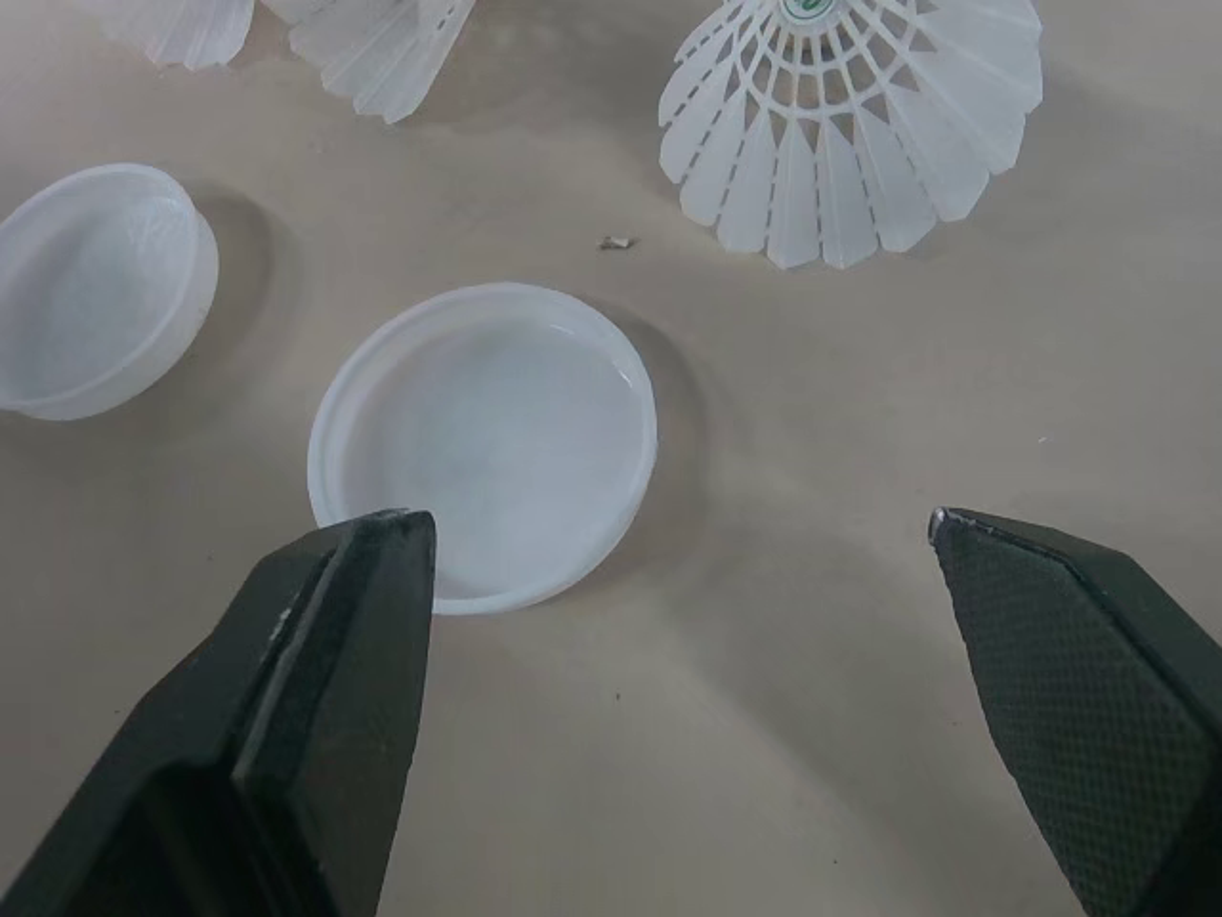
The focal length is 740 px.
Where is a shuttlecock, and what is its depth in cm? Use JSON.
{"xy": [833, 125], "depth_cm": 15.0}
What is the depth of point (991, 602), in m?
0.087
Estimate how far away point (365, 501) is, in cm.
14.4
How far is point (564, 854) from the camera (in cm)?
11.6
